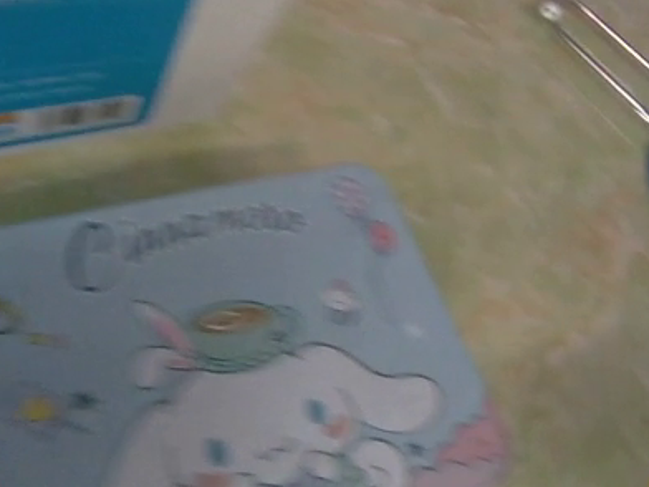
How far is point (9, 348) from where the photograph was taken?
0.569ft

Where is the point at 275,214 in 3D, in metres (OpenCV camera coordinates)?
(-0.017, -0.010, 0.230)

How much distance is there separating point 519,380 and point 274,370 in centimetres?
18.5

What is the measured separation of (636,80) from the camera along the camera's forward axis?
533mm

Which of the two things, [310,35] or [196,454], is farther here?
[310,35]

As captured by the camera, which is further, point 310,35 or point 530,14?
point 530,14

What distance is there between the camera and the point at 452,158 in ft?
1.299

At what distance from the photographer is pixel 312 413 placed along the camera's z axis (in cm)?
20.5

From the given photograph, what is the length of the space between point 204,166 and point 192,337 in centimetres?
13.8

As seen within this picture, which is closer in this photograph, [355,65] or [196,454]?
[196,454]

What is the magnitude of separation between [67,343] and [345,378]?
0.088 m

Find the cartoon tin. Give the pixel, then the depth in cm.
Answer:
[194,418], 18.8 cm

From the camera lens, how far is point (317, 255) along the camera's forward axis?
23.0cm

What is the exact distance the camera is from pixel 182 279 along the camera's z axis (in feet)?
0.670

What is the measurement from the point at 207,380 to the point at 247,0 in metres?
0.139

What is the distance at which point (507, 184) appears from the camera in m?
0.407

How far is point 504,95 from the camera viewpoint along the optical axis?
0.446 metres

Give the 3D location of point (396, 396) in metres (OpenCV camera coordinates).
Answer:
(0.024, 0.052, 0.220)
